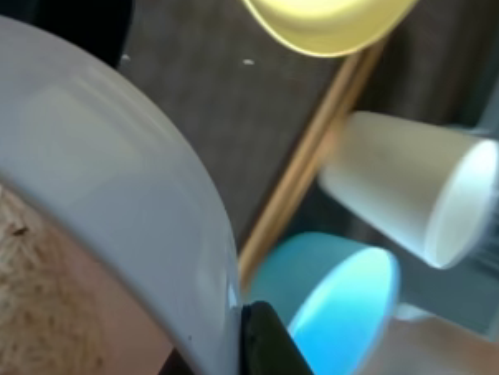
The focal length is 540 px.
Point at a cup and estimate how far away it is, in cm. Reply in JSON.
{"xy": [413, 172], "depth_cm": 28.1}
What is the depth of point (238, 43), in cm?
25.2
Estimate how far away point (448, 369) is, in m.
0.743
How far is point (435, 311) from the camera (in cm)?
42.5
